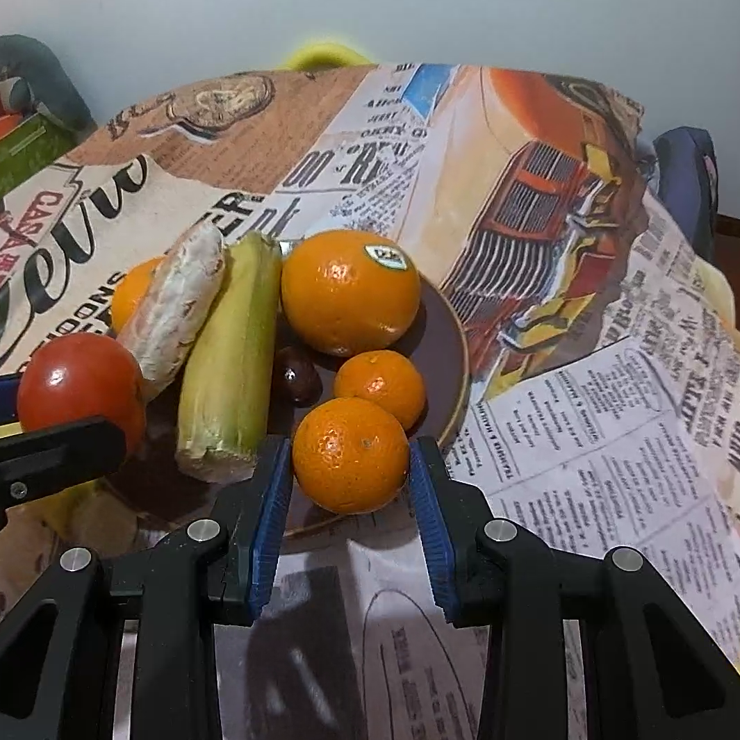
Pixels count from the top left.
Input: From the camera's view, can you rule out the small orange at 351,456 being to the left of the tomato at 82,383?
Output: yes
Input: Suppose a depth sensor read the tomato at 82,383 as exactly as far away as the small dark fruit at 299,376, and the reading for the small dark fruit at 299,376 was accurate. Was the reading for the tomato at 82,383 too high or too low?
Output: too high
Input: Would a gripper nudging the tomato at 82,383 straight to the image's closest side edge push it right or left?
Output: left
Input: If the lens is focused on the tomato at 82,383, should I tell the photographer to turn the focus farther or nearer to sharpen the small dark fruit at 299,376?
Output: farther
